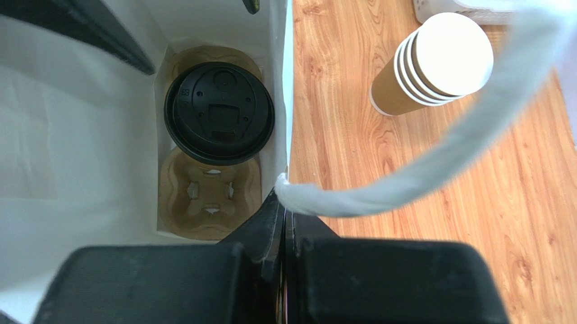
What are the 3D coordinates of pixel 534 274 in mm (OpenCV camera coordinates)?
(374, 170, 432)

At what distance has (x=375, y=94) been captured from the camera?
1.290 ft

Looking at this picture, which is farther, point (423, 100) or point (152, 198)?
point (423, 100)

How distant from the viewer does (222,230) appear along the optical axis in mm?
288

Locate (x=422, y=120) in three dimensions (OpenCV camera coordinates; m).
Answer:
(0.204, -0.060, 0.429)

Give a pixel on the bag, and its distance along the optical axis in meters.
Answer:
(88, 135), 0.203 meters

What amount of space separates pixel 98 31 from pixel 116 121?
13.9 centimetres

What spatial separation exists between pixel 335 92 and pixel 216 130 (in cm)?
24.3

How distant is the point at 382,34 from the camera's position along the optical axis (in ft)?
1.425

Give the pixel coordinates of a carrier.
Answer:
[210, 195]

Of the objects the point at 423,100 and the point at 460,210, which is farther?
the point at 460,210

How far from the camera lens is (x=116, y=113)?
0.235m

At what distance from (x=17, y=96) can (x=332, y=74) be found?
34.2 centimetres

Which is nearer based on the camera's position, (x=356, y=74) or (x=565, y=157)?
(x=356, y=74)

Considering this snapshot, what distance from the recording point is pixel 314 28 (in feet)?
1.360

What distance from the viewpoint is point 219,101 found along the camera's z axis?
21.2 cm

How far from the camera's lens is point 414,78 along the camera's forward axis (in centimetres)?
30.1

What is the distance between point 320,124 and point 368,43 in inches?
5.82

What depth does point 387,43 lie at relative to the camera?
1.426 feet
